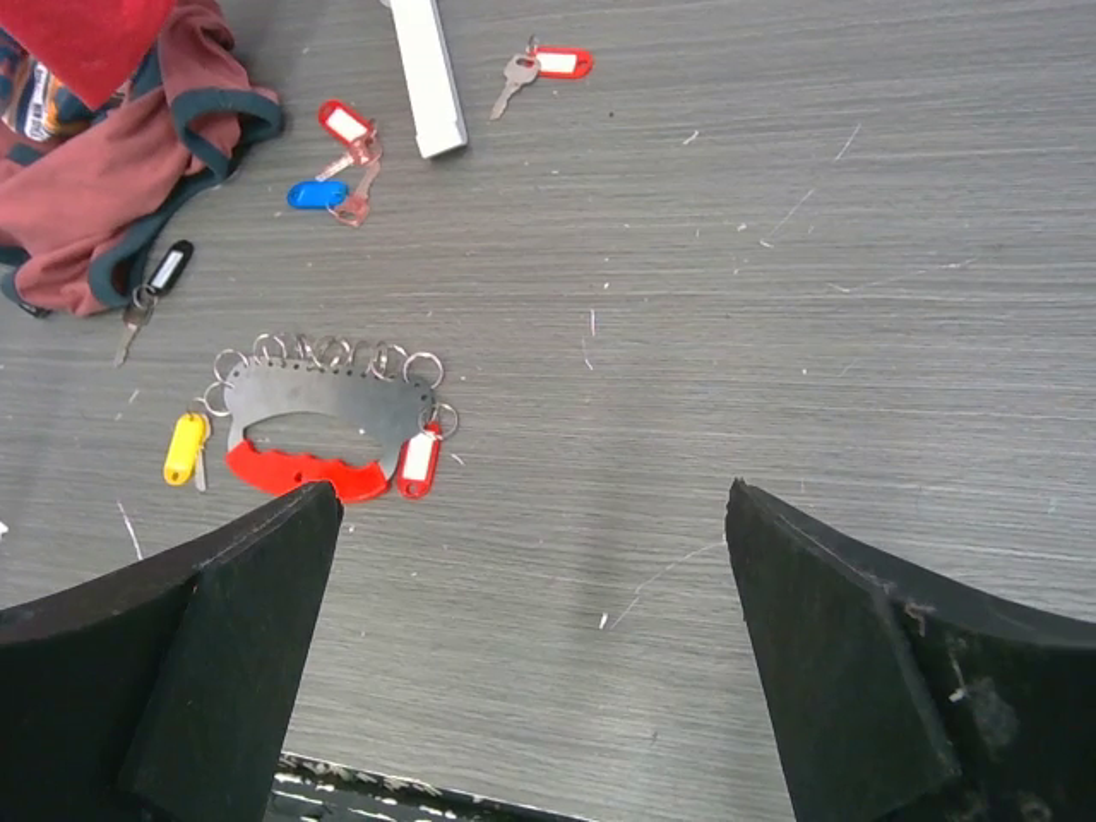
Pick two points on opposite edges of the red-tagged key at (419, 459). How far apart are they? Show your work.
Real span: about 4.5 cm
Edge pixels: (409, 499), (428, 424)
Apparent span = sqrt((428 - 409)^2 + (499 - 424)^2) = 77 px
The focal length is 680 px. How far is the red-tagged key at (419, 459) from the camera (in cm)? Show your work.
Depth = focal length * real span / apparent span = 680 * 4.5 / 77 = 39.7 cm
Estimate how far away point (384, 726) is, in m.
0.363
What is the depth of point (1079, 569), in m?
0.311
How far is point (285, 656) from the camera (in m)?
0.120
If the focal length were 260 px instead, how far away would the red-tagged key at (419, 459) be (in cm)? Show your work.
Depth = focal length * real span / apparent span = 260 * 4.5 / 77 = 15.2 cm
